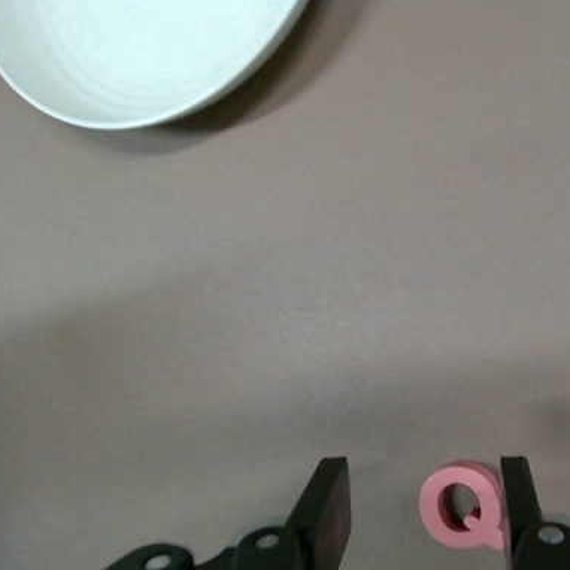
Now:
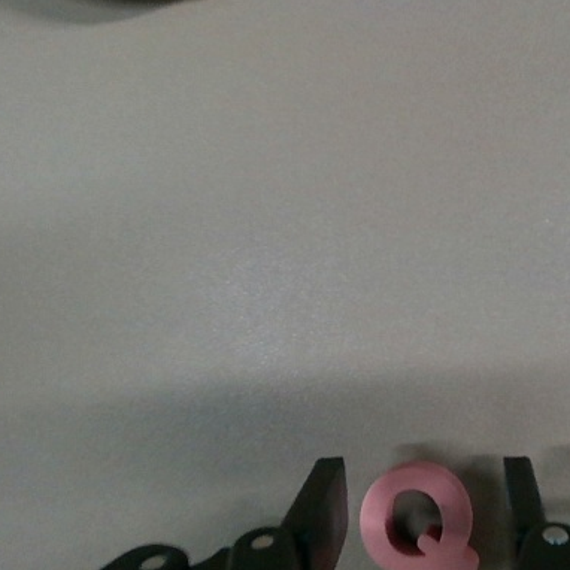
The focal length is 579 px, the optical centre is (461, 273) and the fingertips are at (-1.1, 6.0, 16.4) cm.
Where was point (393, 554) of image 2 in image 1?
[446, 530]
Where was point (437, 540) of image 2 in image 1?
[478, 519]
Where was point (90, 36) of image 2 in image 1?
[167, 161]
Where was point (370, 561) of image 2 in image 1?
[430, 537]
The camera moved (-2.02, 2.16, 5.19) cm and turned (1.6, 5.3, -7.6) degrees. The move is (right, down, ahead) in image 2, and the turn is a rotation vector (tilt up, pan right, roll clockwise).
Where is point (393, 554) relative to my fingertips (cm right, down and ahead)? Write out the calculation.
In image 1: (446, 530)
Lens distortion: small
Corrected for the turn = (446, 530) rotated by (-1.6, -5.3, 7.6) degrees = (356, 544)
Disparity in x = 356 - 393 = -37 px
Pixels from centre = 356 - 461 = -105 px
Depth = (focal length * move right - pixels from centre * move ahead) / disparity = (579 * (-2.02) - (-105) * 5.19) / (-37) = (-1169.58 - (-544.95)) / (-37) = -624.63 / (-37) = 16.9 cm
Right of the camera = (x - centre x) * depth / focal length = (393 - 461) * 16.9 / 579 = -2.0 cm
Down from the camera = (y - centre y) * depth / focal length = (554 - 273) * 16.9 / 579 = 8.2 cm
Offset = (right, down, depth) - fingertips = (-2.0, 8.2, 16.9) - (-1.1, 6.0, 16.4) = (-0.9, 2.2, 0.5) cm
Between the fingers? no
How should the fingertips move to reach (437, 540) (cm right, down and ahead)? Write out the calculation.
In image 1: (478, 519)
Lens distortion: small
Corrected for the turn = (478, 519) rotated by (-1.6, -5.3, 7.6) degrees = (390, 536)
Disparity in x = 390 - 437 = -47 px
Pixels from centre = 390 - 461 = -71 px
Depth = (focal length * move right - pixels from centre * move ahead) / disparity = (579 * (-2.02) - (-71) * 5.19) / (-47) = (-1169.58 - (-368.49)) / (-47) = -801.09 / (-47) = 17.0 cm
Right of the camera = (x - centre x) * depth / focal length = (437 - 461) * 17.0 / 579 = -0.7 cm
Down from the camera = (y - centre y) * depth / focal length = (540 - 273) * 17.0 / 579 = 7.8 cm
Offset = (right, down, depth) - fingertips = (-0.7, 7.8, 17.0) - (-1.1, 6.0, 16.4) = (0.4, 1.8, 0.6) cm
Between the fingers? no
